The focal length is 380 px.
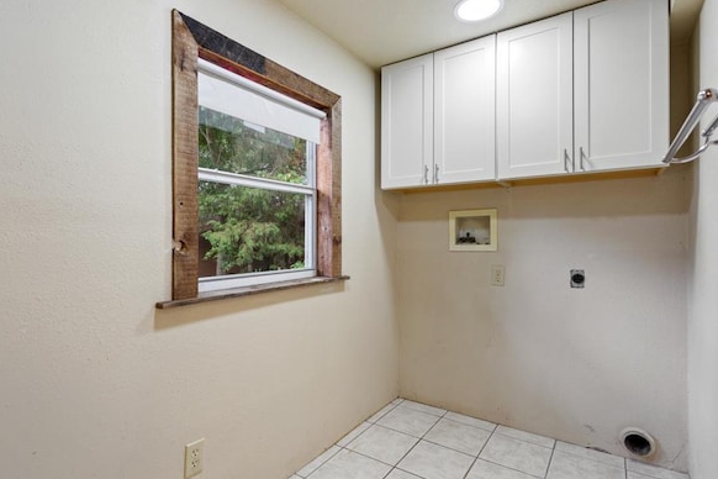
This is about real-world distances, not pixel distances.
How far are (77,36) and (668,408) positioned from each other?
286 cm

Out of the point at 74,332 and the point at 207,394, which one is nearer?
the point at 74,332

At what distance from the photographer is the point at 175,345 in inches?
53.3

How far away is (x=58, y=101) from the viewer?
1055 millimetres

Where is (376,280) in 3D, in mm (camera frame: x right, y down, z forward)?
(114, 269, 2503)

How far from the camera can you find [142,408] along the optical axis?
4.12 ft

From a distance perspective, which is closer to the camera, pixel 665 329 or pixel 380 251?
pixel 665 329

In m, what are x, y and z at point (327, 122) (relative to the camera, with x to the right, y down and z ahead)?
(-0.18, -0.64, 2.10)

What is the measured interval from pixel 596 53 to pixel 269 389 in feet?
7.04

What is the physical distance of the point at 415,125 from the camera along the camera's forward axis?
2301 mm

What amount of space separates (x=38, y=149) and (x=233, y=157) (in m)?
0.74

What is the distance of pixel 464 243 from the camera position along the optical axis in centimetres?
245

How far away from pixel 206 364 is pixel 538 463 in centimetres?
169

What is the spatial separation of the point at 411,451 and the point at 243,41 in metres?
2.15

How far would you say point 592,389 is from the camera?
2.09 m

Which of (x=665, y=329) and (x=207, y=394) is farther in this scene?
(x=665, y=329)

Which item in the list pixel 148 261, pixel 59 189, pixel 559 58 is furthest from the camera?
pixel 559 58

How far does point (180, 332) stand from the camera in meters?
1.37

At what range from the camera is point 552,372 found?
7.20ft

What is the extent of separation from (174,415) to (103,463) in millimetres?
240

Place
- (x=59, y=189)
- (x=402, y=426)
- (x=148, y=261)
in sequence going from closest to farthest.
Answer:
(x=59, y=189), (x=148, y=261), (x=402, y=426)

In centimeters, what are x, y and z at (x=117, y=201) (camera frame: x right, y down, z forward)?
(-76, -12, 119)

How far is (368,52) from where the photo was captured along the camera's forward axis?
2.25 metres
